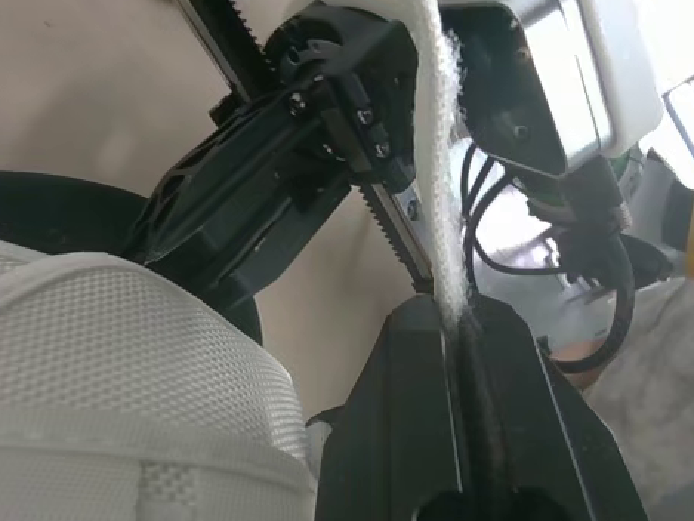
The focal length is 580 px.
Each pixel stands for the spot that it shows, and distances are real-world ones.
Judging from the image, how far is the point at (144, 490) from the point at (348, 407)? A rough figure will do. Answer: About 0.03 metres
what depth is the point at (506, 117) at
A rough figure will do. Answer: About 0.13 metres
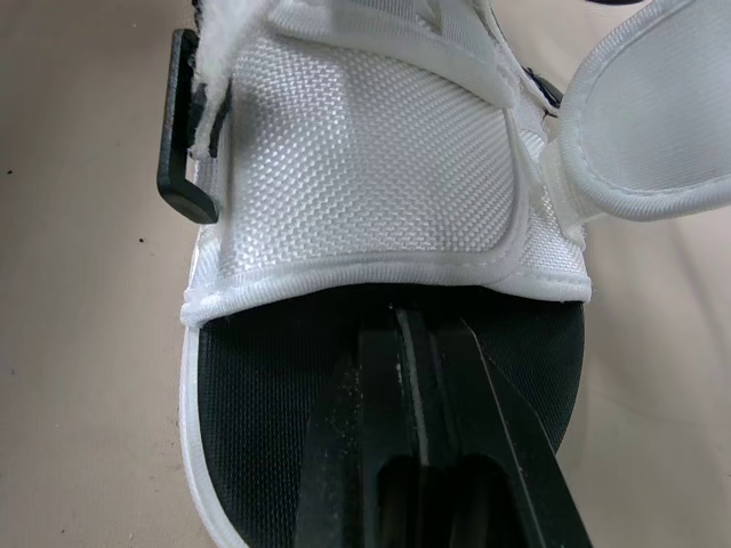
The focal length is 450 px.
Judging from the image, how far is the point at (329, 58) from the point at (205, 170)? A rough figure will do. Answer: About 0.03 metres
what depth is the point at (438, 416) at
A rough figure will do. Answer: About 0.06 metres
